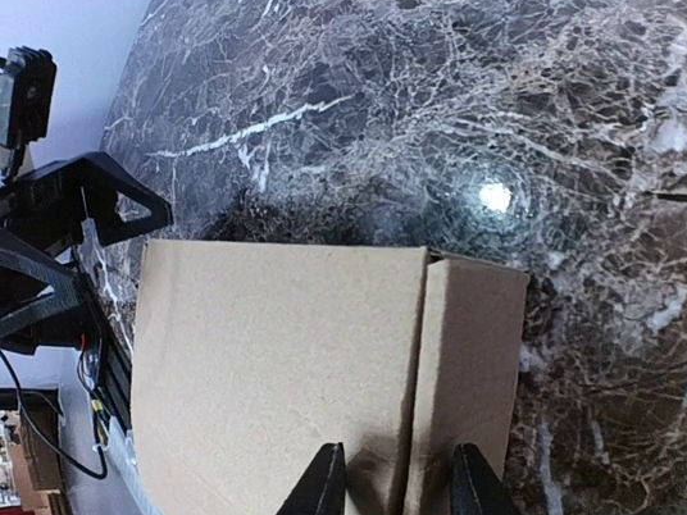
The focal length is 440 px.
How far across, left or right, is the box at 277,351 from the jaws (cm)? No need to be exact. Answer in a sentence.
To line the gripper up with the box at 277,351, it needs to move 3 centimetres left.
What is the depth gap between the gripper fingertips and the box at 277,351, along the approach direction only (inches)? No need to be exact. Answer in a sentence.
The remaining forward travel before the fingers are even with the box at 277,351 is 1 inch.
